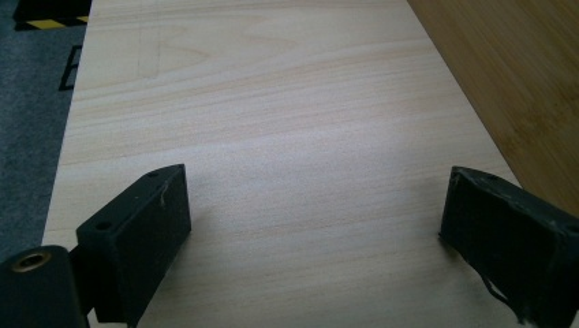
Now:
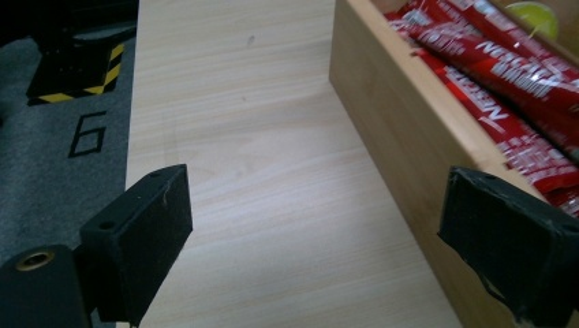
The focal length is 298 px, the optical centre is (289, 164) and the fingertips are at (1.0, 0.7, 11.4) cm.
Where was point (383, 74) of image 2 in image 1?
out of view
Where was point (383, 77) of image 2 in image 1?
out of view
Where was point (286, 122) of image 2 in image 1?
[316, 1]
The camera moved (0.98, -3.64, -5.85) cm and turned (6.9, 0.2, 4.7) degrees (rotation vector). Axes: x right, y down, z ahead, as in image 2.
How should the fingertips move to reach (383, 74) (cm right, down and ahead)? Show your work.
Same point in image 1: out of view, so can't triangulate
Depth by eye ≈ 15.9 cm
Right of the camera = (x − centre x) × depth ÷ focal length = (383 − 289) × 15.9 ÷ 298 = 5.0 cm
Down from the camera = (y − centre y) × depth ÷ focal length = (74 − 164) × 15.9 ÷ 298 = -4.8 cm
Offset = (right, down, depth) − fingertips = (5.0, -4.8, 15.9) − (1.0, 0.7, 11.4) = (4.0, -5.5, 4.5) cm
Between the fingers? no
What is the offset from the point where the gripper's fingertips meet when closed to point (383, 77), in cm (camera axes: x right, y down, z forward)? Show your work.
Same point in image 1: out of view, so can't triangulate
Depth by eye ≈ 16.0 cm
Right of the camera = (x − centre x) × depth ÷ focal length = (383 − 289) × 16.0 ÷ 298 = 5.0 cm
Down from the camera = (y − centre y) × depth ÷ focal length = (77 − 164) × 16.0 ÷ 298 = -4.7 cm
Offset = (right, down, depth) − fingertips = (5.0, -4.7, 16.0) − (1.0, 0.7, 11.4) = (4.0, -5.4, 4.6) cm
Between the fingers? no
